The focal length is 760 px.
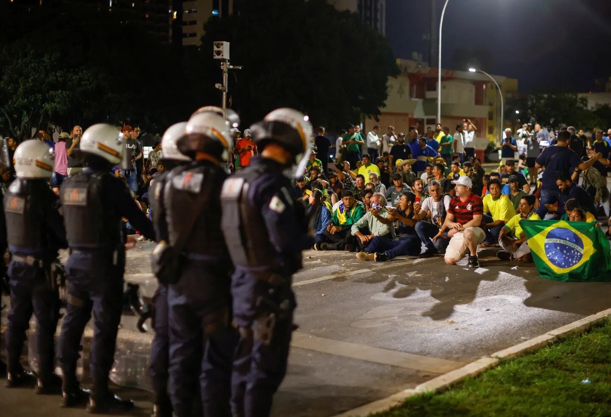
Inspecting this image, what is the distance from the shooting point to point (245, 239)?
4352mm

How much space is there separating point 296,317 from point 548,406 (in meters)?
3.41

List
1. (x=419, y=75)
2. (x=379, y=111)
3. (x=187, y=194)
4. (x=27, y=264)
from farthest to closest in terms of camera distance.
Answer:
(x=419, y=75), (x=379, y=111), (x=27, y=264), (x=187, y=194)

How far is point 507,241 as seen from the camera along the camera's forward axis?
11.7 m

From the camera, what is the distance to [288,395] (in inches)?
223

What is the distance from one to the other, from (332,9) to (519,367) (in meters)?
34.4

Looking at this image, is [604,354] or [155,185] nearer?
[155,185]

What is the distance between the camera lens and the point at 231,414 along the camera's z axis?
4.80 metres

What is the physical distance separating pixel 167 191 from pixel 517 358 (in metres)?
3.53

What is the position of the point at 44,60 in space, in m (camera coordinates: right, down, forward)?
(-11.27, -6.38, 32.84)

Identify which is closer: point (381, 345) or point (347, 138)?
point (381, 345)

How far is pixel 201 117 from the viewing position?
187 inches

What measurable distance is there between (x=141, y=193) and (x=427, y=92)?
167 ft

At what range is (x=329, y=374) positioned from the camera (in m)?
6.14

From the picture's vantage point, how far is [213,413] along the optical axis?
446cm

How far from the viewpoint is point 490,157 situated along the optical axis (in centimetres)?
4778

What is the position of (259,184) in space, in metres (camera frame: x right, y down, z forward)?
(-0.26, -0.14, 4.28)

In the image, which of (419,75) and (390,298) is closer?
(390,298)

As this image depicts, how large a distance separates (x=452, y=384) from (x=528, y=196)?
6.81m

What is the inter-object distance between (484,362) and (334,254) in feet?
21.2

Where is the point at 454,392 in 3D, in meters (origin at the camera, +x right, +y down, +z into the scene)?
(1.10, 1.36, 5.60)

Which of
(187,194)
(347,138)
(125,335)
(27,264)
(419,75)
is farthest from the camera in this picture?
(419,75)

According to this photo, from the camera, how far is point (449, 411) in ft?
17.2
